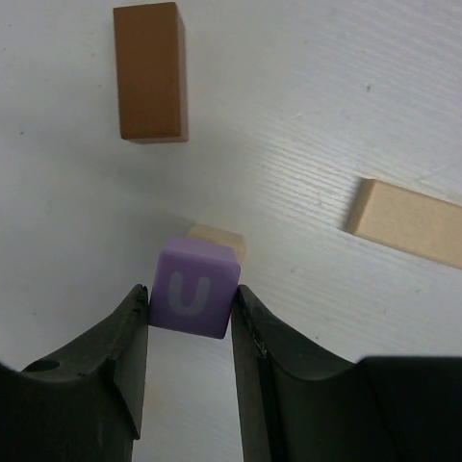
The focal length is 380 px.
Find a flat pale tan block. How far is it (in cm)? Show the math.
Pixel: (418, 223)
Opposite edges: (407, 253), (425, 196)
Size in pixels = √((425 − 407)² + (253 − 196)²) = 60 px
Actual size ≈ 2.9 cm
Depth = focal length × actual size / size in pixels = 380 × 2.9 / 60 = 18.4 cm
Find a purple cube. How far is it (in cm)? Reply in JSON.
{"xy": [191, 289], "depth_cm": 13.7}
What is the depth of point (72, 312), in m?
0.226
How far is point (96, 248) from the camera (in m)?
0.218
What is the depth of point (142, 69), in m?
0.172
